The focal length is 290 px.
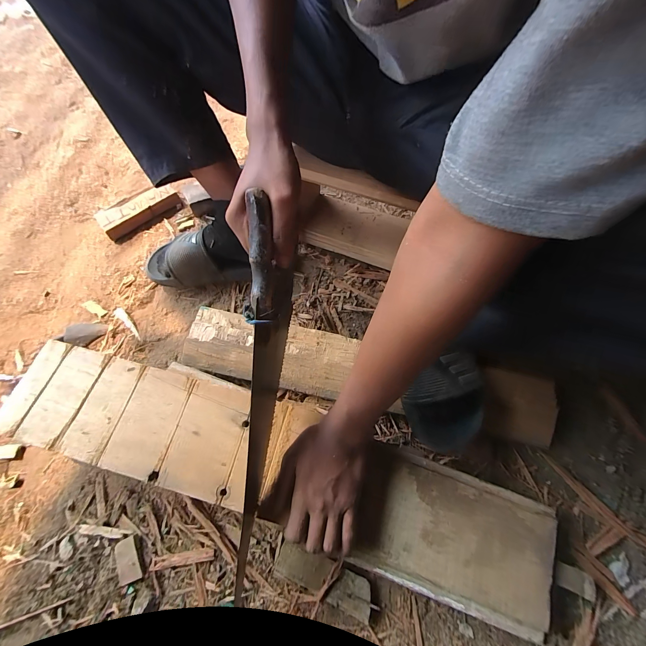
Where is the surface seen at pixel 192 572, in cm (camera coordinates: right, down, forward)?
(-16.7, 32.0, 37.0)

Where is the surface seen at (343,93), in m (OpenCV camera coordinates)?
(0.024, -0.266, 0.334)

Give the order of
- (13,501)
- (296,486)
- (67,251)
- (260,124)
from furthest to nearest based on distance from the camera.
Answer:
(67,251) → (13,501) → (296,486) → (260,124)

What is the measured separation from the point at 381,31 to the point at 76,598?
0.668 metres

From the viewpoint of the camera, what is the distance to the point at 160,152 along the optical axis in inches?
15.67

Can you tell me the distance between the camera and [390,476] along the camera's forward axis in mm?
369

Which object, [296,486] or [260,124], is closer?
[260,124]

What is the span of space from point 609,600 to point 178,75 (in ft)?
2.707

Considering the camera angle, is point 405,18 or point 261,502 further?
point 261,502

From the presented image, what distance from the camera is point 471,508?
35.3 cm

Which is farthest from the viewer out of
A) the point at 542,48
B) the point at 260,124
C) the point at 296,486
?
the point at 296,486

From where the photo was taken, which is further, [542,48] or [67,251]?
[67,251]

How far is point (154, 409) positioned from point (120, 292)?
0.287 metres

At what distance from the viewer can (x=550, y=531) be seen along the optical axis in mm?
346

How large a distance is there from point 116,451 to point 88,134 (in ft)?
2.544

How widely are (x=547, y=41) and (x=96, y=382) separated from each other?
50.2 centimetres

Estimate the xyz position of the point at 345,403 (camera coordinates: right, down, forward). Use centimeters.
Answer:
(2.2, 7.8, 28.1)

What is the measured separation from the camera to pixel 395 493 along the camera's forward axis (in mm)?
360

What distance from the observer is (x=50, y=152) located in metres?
0.683

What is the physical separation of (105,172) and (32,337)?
397 mm

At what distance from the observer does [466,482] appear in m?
0.365

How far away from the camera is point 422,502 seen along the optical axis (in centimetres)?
35.8

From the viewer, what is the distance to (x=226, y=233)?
583mm
